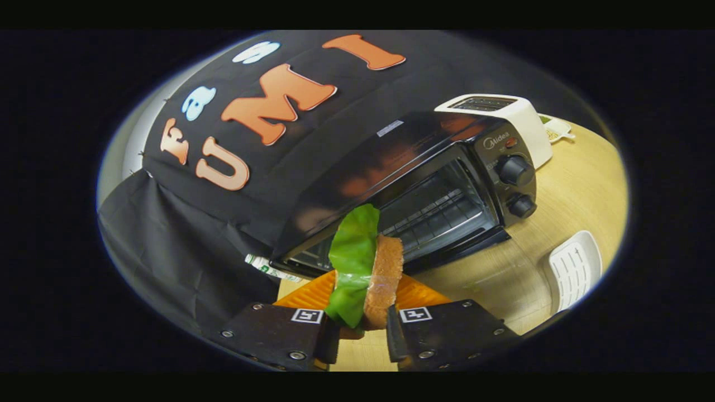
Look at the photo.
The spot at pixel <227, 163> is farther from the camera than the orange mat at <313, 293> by 0.51 m.
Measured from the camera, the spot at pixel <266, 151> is 0.59 m away.
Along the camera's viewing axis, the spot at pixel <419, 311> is 0.07 m out.
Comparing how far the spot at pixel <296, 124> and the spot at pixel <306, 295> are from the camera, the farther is the spot at pixel <296, 124>.
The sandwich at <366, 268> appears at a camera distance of 0.10 m.
